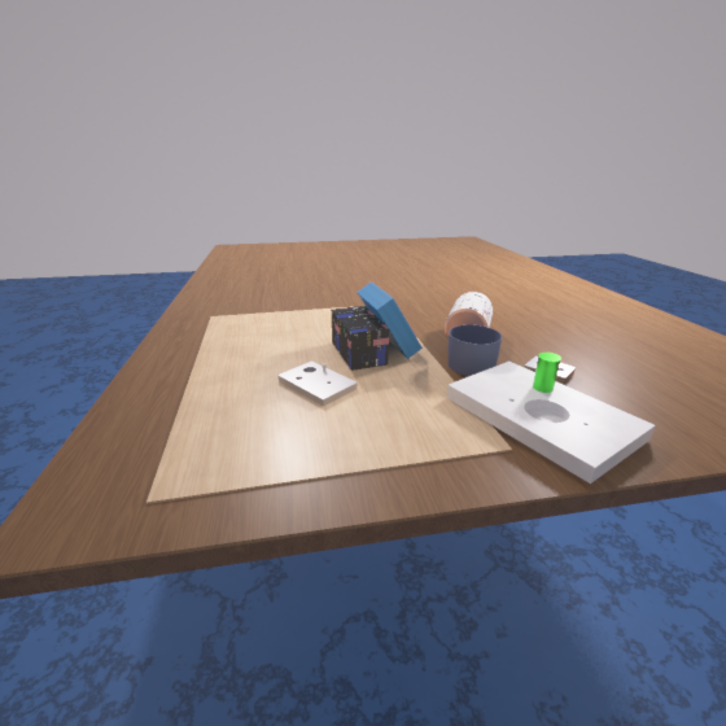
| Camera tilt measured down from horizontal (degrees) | 26 |
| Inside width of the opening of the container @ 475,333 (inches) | 3.1 |
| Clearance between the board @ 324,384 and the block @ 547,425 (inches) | 5.0 |
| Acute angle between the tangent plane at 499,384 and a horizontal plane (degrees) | 0 |
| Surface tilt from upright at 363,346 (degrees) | 0 |
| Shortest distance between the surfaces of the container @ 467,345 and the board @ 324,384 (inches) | 6.3 |
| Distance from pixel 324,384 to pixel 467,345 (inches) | 8.6 |
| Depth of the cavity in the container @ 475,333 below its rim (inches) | 2.0 |
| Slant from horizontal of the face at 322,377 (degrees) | 1 |
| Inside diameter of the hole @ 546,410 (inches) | 2.1 |
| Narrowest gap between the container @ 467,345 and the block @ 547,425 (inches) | 0.5 |
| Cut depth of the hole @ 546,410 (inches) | 0.6 |
